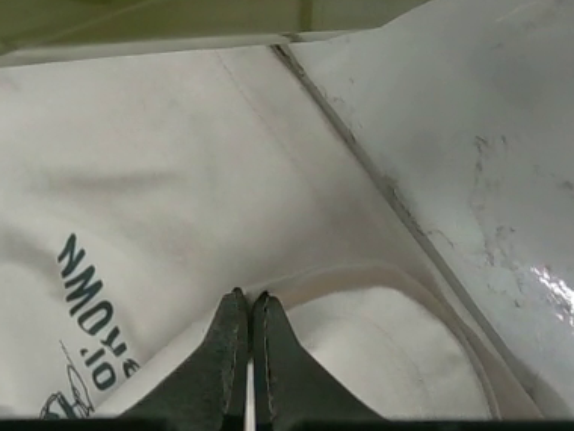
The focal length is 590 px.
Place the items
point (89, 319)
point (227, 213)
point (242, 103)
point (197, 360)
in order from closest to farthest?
point (197, 360), point (242, 103), point (227, 213), point (89, 319)

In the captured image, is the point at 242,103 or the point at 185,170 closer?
the point at 242,103

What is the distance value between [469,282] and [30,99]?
24.9cm

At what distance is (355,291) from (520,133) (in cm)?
7.0

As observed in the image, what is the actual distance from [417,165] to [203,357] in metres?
0.099

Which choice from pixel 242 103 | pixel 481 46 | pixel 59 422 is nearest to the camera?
pixel 59 422

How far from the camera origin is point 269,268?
22.5 centimetres

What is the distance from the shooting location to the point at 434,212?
0.174 meters

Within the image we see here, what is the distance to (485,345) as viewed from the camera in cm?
17.3

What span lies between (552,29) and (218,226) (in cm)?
14.0

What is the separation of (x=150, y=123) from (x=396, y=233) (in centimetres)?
12.1

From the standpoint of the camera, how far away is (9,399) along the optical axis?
1.464ft

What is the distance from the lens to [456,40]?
0.158 m

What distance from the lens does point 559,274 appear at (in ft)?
0.511

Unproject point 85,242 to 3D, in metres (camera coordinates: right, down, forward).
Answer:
(-0.108, 0.015, 0.311)

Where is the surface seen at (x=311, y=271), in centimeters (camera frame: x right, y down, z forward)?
(0.8, 1.9, 20.6)

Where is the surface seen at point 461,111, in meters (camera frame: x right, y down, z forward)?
(0.047, -0.028, 0.162)

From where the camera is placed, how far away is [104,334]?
321mm

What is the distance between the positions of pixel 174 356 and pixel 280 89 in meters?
0.130

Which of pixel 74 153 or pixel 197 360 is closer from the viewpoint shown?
pixel 197 360

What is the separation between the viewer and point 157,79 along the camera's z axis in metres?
0.239

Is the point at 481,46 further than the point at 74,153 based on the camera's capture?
No

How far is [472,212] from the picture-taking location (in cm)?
16.7
